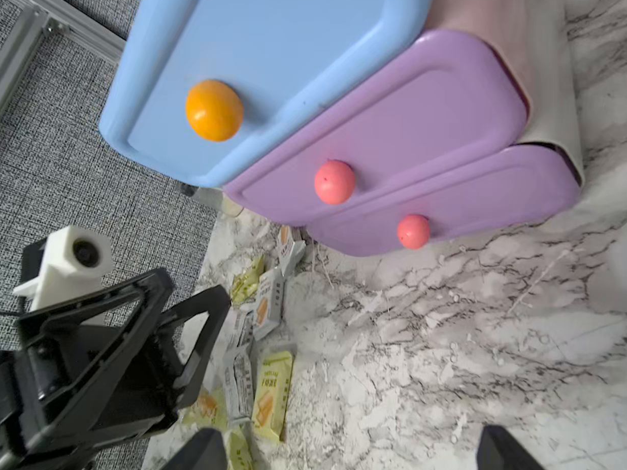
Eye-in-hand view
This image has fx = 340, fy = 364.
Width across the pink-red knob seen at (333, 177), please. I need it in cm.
I'd put it at 2.1 centimeters.
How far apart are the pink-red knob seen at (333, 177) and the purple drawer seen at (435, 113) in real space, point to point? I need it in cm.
The distance is about 5.7 centimeters.
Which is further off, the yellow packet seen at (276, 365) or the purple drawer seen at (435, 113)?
That's the yellow packet.
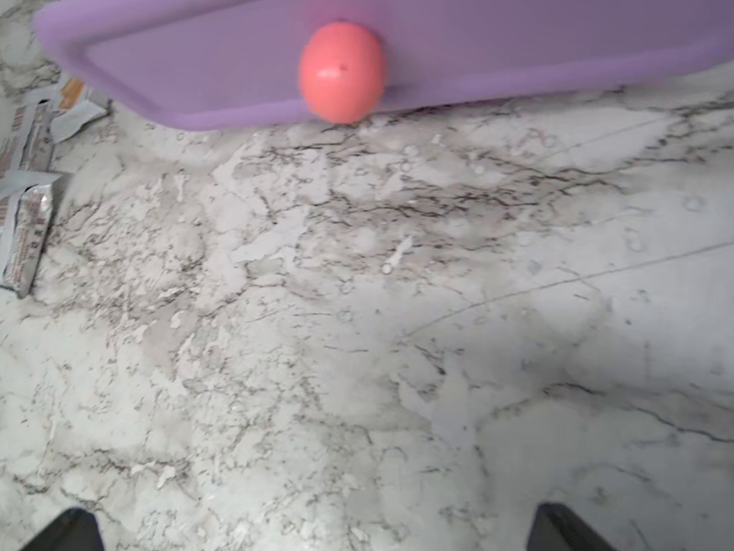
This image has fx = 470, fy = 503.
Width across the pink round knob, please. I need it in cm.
I'd put it at 2.3 centimeters.
